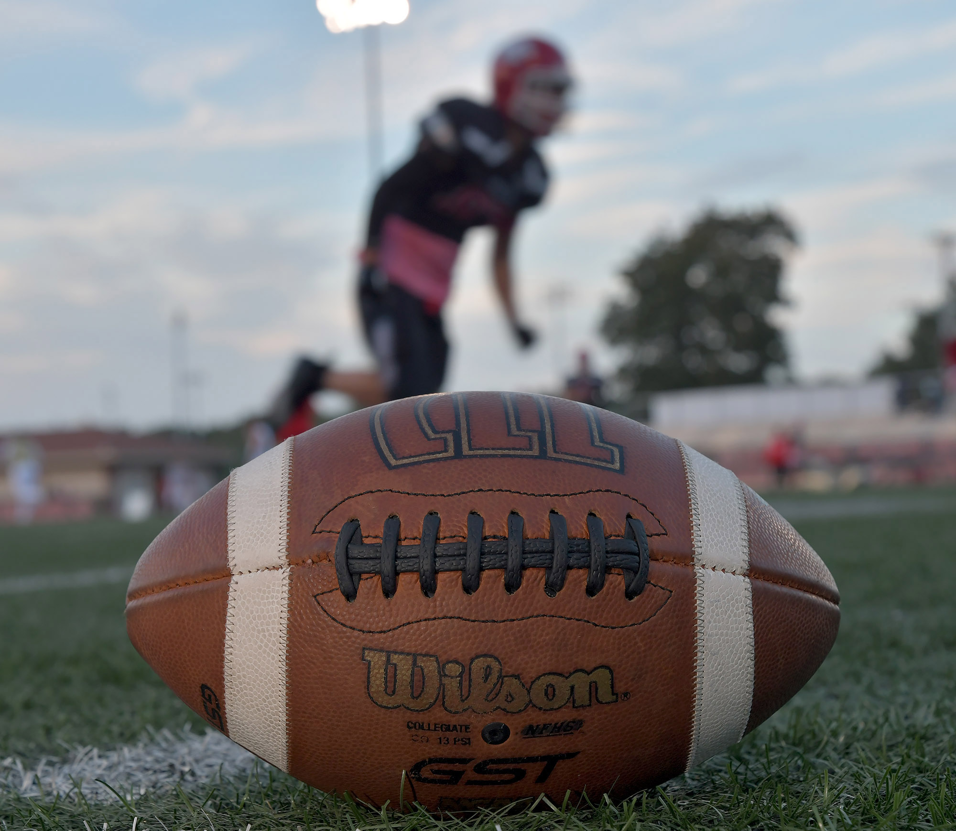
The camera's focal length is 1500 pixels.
1. Can u tell how long the brown leather football at 480,603 is
(in cm)
27.1 cm
2. Okay, and how long is the football lace at 493,554, in cm?
11.6 cm
3. For the log: distance between the brown leather football at 480,603 and the football lace at 493,554, in cm?
1.9 cm
